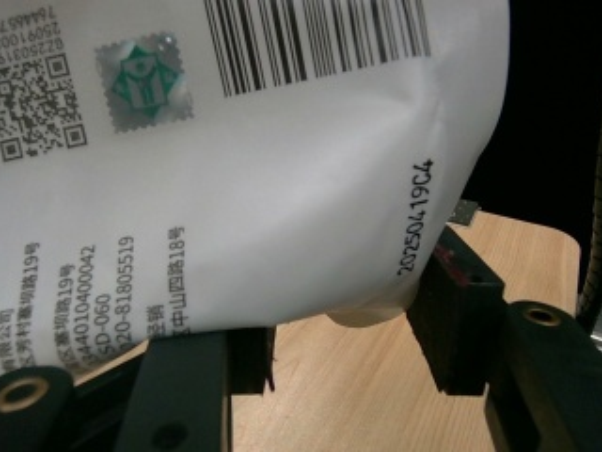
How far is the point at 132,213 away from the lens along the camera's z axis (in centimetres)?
6.4

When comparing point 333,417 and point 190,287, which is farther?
point 333,417

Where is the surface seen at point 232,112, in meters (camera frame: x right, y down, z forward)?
(-0.011, -0.018, 0.064)

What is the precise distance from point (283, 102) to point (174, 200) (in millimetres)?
23

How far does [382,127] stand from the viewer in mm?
60

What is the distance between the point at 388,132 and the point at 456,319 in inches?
1.37

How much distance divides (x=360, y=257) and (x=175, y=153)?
33mm

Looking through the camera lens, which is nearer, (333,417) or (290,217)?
(290,217)

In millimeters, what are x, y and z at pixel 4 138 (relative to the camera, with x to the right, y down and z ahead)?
(-48, -14, 66)

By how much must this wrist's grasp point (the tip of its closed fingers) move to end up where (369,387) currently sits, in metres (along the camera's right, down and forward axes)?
(0.027, 0.079, 0.105)

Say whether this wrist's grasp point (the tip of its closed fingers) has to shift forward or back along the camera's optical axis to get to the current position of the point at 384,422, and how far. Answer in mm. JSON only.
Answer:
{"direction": "forward", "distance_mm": 88}

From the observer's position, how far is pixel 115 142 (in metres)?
0.066

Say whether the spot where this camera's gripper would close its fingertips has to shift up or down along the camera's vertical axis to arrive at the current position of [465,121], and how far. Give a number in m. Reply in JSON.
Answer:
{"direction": "up", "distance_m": 0.024}

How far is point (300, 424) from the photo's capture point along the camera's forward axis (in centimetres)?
20.1

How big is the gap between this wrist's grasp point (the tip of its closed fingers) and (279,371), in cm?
13.8

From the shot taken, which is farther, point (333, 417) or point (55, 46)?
point (333, 417)

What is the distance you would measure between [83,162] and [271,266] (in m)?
0.035

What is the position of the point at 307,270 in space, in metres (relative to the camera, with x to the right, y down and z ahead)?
(0.001, 0.007, 0.061)

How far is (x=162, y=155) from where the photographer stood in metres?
0.065

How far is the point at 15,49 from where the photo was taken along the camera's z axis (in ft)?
0.209

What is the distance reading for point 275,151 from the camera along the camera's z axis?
0.062 m

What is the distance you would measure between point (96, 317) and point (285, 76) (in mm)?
46

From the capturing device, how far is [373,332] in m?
0.253

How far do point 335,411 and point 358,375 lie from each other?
2.6cm

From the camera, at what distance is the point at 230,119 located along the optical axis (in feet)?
0.209
